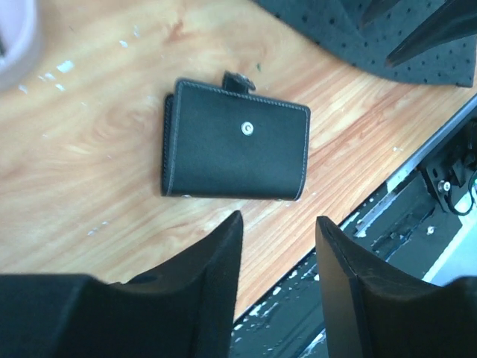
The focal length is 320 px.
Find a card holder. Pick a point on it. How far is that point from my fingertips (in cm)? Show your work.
Where the fingertips would meet: at (281, 222), depth: about 14.9 cm
Card holder: at (236, 132), depth: about 22.7 cm
Ahead = object depth - fingertip depth = 22.7 - 14.9 = 7.8 cm
Right of the fingertips: about -3.2 cm
Down from the fingertips: about -5.4 cm
Straight-line distance = sqrt(ahead^2 + right^2 + down^2) = sqrt(7.8^2 + (-3.2)^2 + (-5.4)^2) = 10.0 cm
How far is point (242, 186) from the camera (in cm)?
23.1
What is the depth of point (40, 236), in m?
0.19
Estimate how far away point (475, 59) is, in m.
0.37
